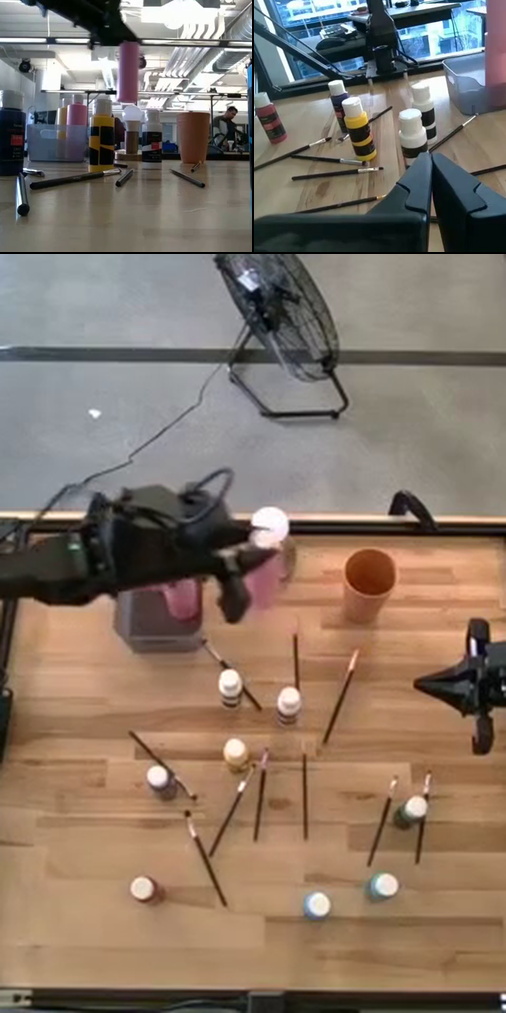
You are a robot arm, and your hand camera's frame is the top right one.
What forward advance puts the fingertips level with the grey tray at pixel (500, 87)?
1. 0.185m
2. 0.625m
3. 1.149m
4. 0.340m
4. 0.340m
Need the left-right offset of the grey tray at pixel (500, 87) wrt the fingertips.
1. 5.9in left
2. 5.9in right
2. 5.9in right
